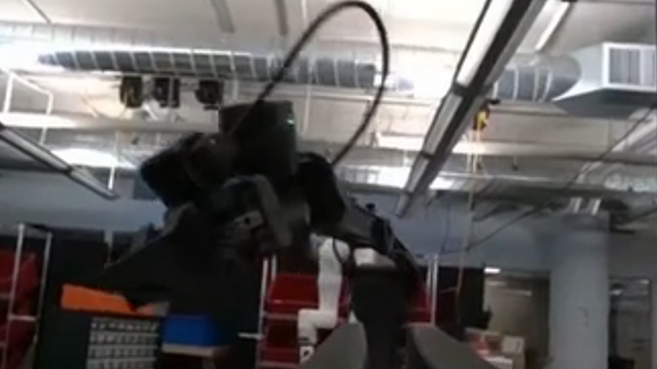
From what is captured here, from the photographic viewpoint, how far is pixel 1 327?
4.96 meters

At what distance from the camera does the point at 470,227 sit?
17.057 feet

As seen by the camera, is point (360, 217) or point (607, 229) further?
point (607, 229)

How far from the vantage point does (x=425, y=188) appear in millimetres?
4897

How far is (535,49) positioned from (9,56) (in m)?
3.11

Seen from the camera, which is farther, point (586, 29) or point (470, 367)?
point (586, 29)

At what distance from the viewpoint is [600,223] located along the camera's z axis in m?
5.26

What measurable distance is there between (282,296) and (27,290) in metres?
2.23

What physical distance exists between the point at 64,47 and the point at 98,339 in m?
2.31

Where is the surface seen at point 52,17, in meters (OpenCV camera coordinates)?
(-1.681, -1.010, 4.136)

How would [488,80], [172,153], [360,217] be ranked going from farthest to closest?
[488,80] > [360,217] > [172,153]

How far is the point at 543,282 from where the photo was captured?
5.12m

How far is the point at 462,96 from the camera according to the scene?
11.499 feet

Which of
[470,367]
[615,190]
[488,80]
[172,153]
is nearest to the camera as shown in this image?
[470,367]

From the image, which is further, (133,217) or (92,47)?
(133,217)

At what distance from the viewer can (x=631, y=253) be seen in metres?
5.18

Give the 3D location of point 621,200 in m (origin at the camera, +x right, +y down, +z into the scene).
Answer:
(2.306, 0.133, 5.165)

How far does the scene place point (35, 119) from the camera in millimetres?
4954

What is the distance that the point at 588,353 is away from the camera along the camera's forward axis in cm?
493.1

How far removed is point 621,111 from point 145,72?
111.53 inches

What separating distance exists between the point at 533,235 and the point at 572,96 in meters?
1.80

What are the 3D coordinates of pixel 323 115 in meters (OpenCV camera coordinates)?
(-0.034, -0.495, 4.895)

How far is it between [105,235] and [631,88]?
387.3 centimetres
